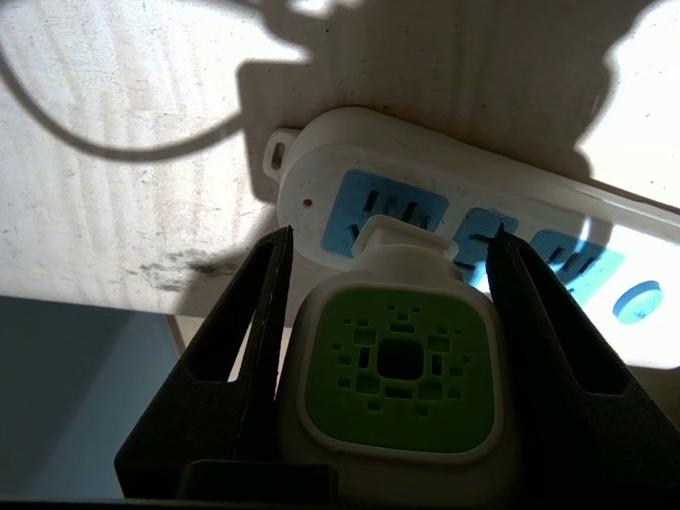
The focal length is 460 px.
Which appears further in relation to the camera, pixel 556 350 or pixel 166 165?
pixel 166 165

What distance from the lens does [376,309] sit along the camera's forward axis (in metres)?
0.09

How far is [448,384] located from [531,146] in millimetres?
114

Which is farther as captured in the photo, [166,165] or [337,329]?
[166,165]

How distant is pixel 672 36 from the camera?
0.449 feet

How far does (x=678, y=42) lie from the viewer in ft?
0.45

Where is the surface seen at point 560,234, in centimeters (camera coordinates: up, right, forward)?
(0.7, 7.4, 15.2)

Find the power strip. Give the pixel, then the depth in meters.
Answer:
(363,139), 0.141 meters

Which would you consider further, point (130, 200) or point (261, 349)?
point (130, 200)

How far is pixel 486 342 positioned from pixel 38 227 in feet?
0.66

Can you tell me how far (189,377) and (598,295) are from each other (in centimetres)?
15.1

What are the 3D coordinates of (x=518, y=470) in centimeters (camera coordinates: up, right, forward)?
(-3.6, 3.0, 7.5)

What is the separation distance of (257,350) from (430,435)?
33mm

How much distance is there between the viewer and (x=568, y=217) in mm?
150

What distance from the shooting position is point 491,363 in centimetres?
8.4

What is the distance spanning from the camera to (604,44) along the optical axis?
140 mm

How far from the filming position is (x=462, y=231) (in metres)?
0.15

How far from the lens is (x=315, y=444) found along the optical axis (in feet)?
0.25
